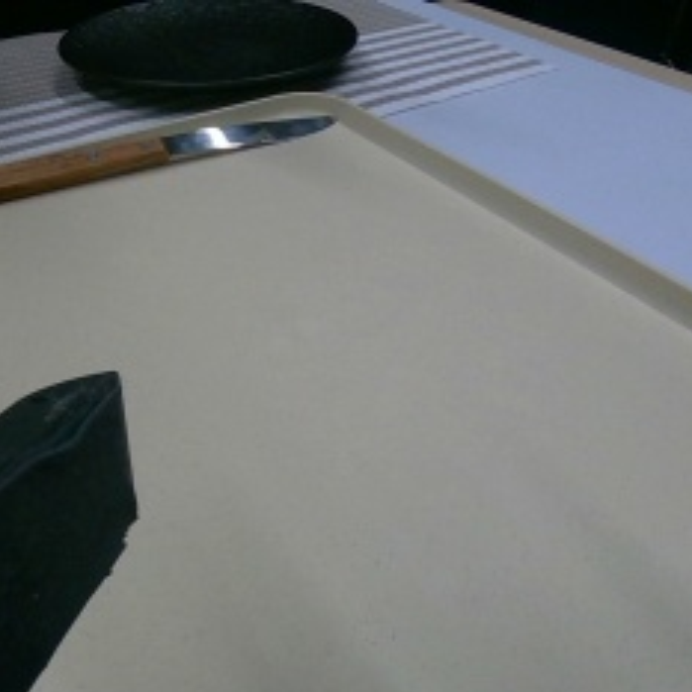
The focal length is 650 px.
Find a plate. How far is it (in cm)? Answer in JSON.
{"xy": [194, 46], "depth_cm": 48.6}
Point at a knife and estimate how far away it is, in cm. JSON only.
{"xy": [54, 170], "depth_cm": 32.6}
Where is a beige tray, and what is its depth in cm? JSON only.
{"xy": [444, 405], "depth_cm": 22.2}
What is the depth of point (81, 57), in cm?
43.8
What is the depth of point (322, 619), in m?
0.166
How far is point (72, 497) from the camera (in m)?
0.071
